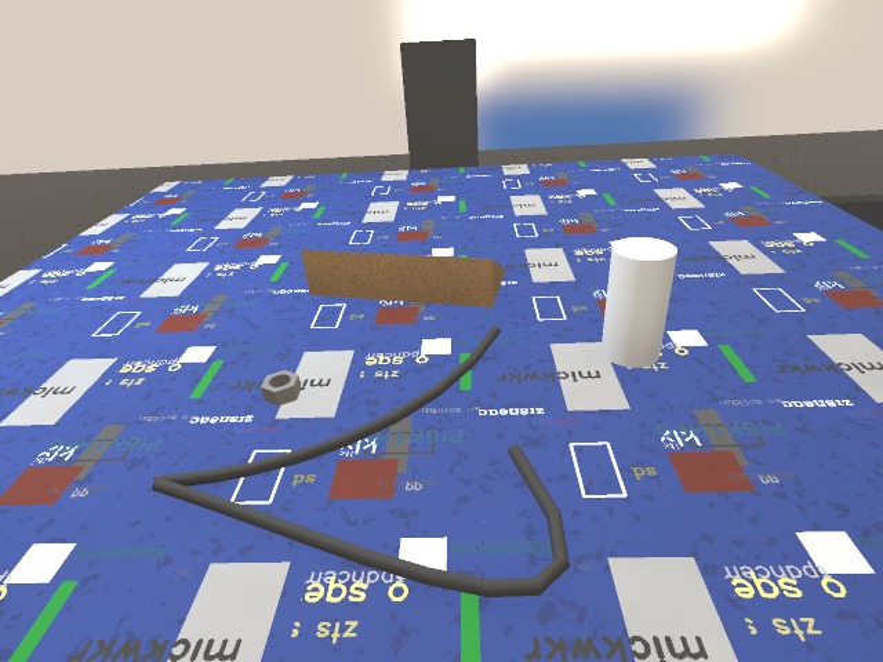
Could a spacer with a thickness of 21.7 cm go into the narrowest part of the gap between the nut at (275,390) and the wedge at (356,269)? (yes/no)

No

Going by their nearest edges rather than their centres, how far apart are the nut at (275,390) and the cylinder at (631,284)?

18.5 cm

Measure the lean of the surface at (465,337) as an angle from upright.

90 degrees

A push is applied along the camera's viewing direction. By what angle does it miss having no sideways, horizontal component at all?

60 degrees

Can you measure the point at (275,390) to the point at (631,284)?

20.8 cm

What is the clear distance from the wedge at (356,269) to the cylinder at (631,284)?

8.7 cm

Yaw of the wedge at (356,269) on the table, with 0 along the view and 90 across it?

74 degrees

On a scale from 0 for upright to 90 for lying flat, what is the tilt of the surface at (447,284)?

0 degrees

